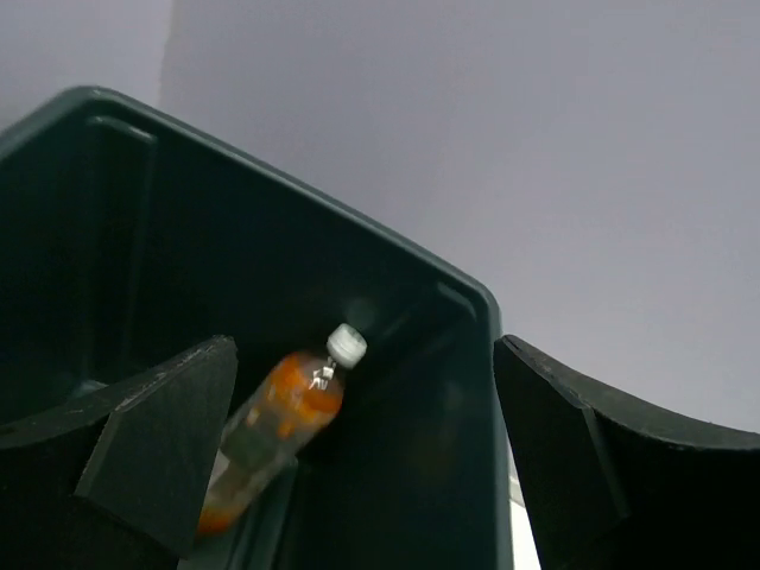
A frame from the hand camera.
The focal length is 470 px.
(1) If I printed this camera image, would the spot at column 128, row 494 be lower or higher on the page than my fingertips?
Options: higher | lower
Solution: lower
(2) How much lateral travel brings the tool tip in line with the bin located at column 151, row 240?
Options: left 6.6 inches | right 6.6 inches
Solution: left 6.6 inches
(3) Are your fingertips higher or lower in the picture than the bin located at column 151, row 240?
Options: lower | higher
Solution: lower
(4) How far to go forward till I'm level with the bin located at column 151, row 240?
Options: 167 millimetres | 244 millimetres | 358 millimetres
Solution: 167 millimetres
